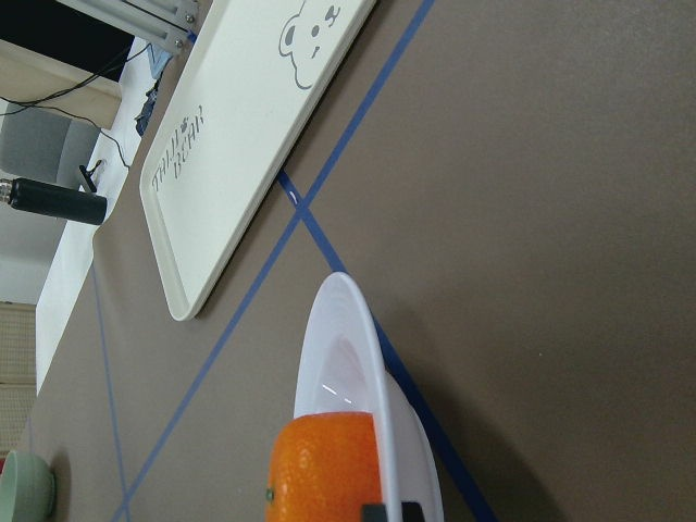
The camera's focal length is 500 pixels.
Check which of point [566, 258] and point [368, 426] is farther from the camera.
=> point [566, 258]
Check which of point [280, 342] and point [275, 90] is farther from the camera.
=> point [275, 90]
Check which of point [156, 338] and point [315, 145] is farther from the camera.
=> point [156, 338]
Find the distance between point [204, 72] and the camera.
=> 55.8 centimetres
